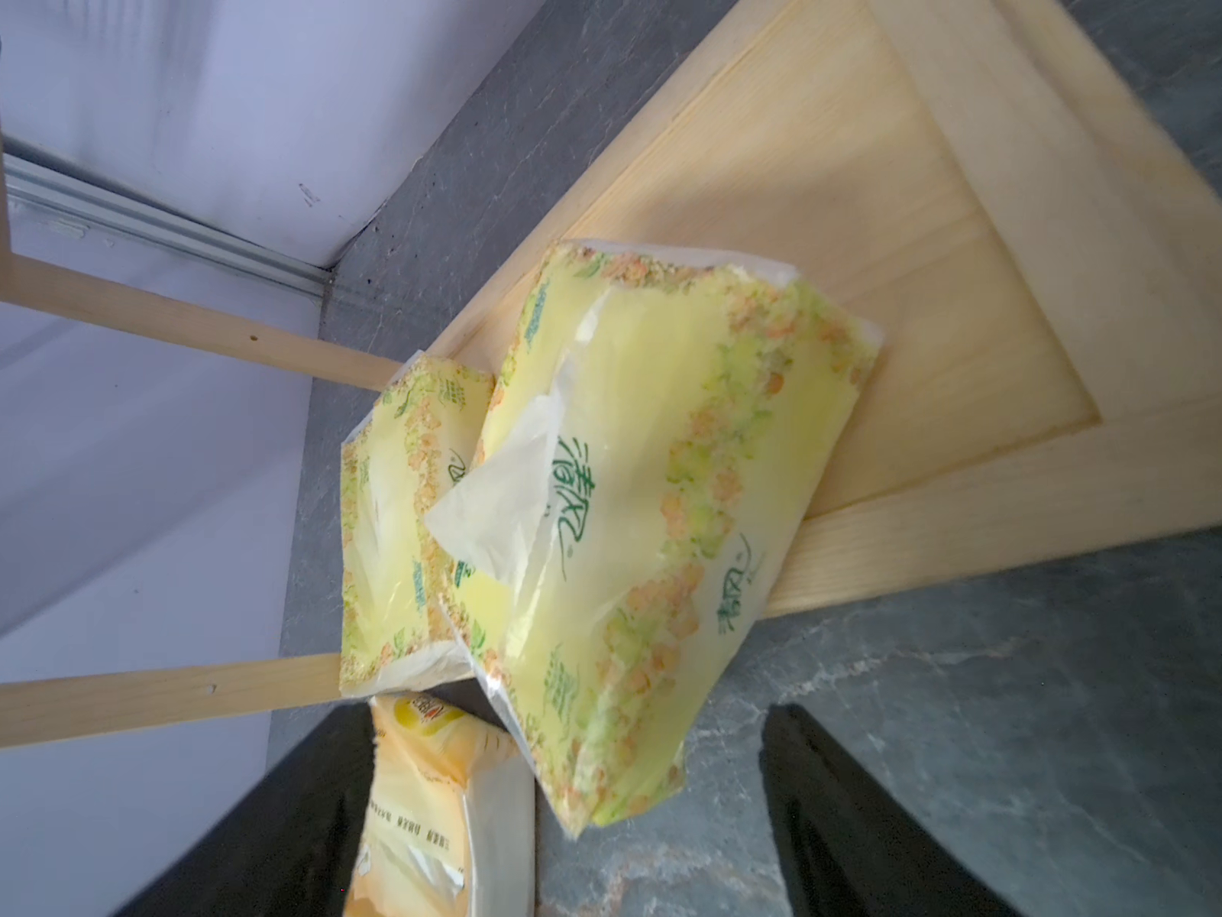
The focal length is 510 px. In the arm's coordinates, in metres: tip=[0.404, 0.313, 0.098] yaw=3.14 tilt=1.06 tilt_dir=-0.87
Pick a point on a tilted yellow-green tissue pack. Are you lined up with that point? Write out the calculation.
Tilted yellow-green tissue pack: at (658, 491)
Where the gripper would land if lowered vertically: (785, 690)
Error right in the picture ≈ 0.011 m (as if seen from straight overhead; perspective puts the point's pixel left of the landing spot)
Error up in the picture ≈ 0.045 m
Picture right, in the arm's axes = (cos(yaw), sin(yaw)) = (cos(3.14), sin(3.14)) = (-1.000, 0.002)
Picture up, in the arm's axes = (-sin(yaw), cos(yaw)) = (-0.002, -1.000)
Move = error right * picture right + error up * picture up = 0.011 * (-1.000, 0.002) + 0.045 * (-0.002, -1.000) = (-0.011, -0.045) m
New position = tip + move = (0.404, 0.313) + (-0.011, -0.045) = (0.393, 0.268) m
Distance to move = sqrt((-0.011)^2 + (-0.045)^2) = 0.046 m
Lined up (within 0.02 m)? 0.046 >= 0.02, so no
